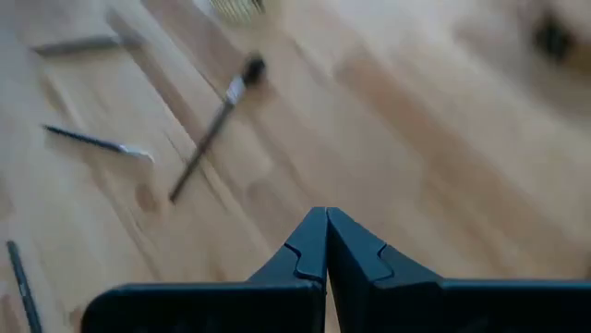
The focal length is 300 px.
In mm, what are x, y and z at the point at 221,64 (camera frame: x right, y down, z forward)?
(-75, -99, 284)

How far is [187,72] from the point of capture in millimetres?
290

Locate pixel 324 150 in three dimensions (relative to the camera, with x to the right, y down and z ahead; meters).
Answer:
(0.020, -0.014, 0.241)

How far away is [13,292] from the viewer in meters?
0.268

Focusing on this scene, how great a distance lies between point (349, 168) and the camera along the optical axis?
23.3cm

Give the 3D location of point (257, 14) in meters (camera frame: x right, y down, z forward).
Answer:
(-0.042, -0.149, 0.290)

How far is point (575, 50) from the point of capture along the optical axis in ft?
0.680

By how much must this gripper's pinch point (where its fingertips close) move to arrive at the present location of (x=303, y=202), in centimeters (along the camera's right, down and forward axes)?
(-0.8, 0.8, 12.5)

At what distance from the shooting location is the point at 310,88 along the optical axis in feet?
0.845

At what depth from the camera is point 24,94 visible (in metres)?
0.331

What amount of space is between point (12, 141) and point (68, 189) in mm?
102

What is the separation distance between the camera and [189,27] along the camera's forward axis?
305mm

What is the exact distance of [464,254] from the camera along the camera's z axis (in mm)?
201

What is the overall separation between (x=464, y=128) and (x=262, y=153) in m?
0.158

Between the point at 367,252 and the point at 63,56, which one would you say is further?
the point at 63,56

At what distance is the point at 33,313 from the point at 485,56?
0.432 metres

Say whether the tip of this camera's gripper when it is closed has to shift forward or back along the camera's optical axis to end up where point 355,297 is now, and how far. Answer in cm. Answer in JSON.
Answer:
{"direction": "back", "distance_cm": 3.9}

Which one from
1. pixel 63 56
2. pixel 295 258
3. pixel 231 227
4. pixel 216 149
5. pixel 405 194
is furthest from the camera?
pixel 63 56

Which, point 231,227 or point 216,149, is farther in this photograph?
point 216,149

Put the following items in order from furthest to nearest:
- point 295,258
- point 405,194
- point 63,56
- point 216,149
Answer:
point 63,56 → point 216,149 → point 405,194 → point 295,258

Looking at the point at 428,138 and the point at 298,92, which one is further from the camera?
the point at 298,92

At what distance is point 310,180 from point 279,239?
5.1cm

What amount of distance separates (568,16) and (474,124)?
86 mm

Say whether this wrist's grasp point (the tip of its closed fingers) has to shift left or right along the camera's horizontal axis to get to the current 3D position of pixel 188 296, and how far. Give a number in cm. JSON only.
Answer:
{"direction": "left", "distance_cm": 2.3}

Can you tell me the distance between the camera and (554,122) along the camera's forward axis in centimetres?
21.0

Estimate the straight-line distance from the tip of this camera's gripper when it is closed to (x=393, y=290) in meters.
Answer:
0.057

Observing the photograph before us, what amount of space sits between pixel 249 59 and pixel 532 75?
0.229 m
